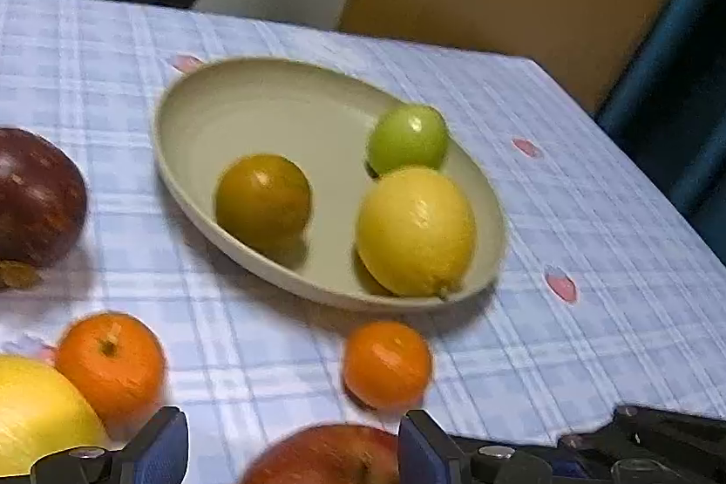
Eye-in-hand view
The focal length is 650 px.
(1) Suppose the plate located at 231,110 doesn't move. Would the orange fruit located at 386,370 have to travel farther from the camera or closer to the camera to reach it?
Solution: Farther.
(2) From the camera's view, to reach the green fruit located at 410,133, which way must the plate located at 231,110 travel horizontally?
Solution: Right.
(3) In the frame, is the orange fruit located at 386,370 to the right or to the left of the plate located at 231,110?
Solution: Right.
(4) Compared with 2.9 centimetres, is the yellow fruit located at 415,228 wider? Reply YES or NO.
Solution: YES.
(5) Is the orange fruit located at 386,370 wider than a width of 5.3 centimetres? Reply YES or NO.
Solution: NO.
